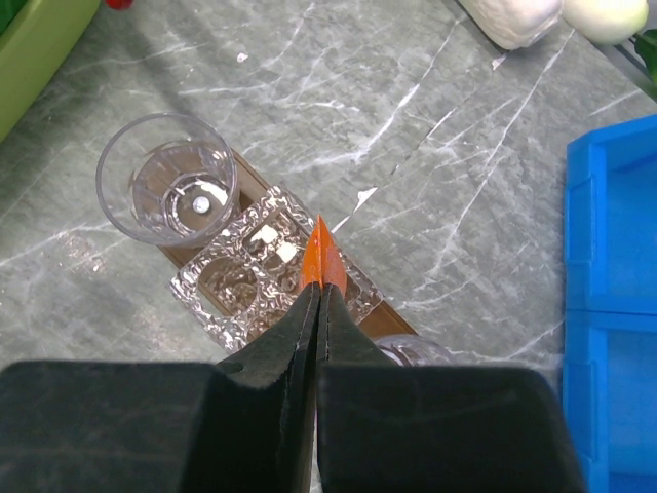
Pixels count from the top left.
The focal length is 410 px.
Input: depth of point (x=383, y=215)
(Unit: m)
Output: Maybe 0.373m.
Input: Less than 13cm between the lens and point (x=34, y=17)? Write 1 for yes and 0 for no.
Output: 0
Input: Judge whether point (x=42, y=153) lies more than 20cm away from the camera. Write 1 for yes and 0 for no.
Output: 1
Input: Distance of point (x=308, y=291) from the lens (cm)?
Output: The depth is 13.4cm.
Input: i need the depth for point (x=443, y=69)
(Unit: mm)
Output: 397mm from the camera.
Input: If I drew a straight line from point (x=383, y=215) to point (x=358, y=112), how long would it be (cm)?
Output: I get 10.2cm.
